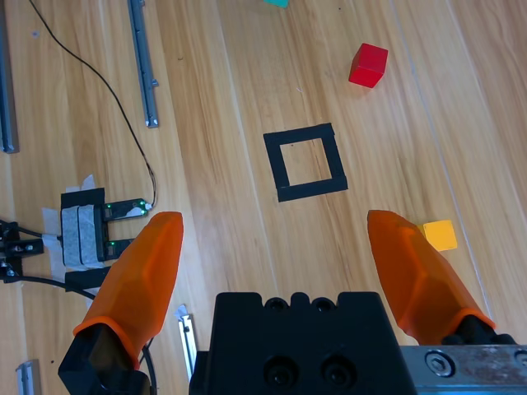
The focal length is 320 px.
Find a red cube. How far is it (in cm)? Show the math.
Location: (368, 66)
Edges: (352, 61), (384, 70)
Span in pixels = sqrt((384 - 352)^2 + (70 - 61)^2) = 33 px
True span: about 4.7 cm
Distance from the camera = focal length * true span / span in pixels = 320 * 4.7 / 33 = 45.6 cm
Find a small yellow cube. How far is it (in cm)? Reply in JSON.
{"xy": [438, 232], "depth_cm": 42.2}
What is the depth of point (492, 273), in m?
0.457
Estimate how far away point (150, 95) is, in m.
0.447
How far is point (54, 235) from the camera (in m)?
0.412
